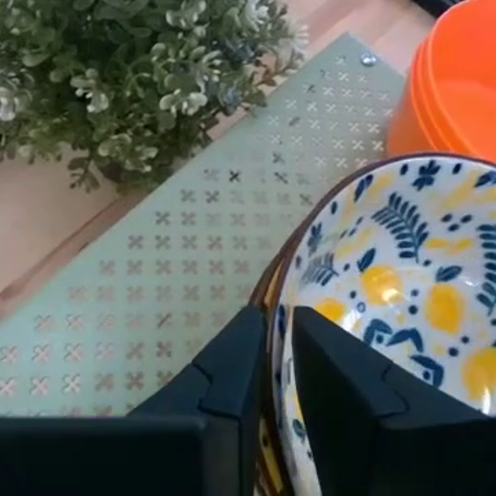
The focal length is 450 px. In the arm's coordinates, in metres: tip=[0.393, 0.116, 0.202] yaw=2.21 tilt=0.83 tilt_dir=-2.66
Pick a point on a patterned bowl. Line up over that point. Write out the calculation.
Patterned bowl: pixel (453, 267)
Going straight down, the gripper lands at: (279, 330)
Error right in the picture ≈ 0.069 m
Error up in the picture ≈ 0.032 m
Picture right, in the arm's axes = (cos(yaw), sin(yaw)) = (cos(2.21), sin(2.21)) = (-0.597, 0.803)
Picture up, in the arm's axes = (-sin(yaw), cos(yaw)) = (-0.803, -0.597)
Move = error right * picture right + error up * picture up = 0.069 * (-0.597, 0.803) + 0.032 * (-0.803, -0.597) = (-0.067, 0.036) m
Target = tip + move = (0.393, 0.116) + (-0.067, 0.036) = (0.326, 0.152) m
Distance to move = sqrt((-0.067)^2 + 0.036^2) = 0.076 m
Lined up before the move (within 0.02 m)? 0.076 >= 0.02, so no
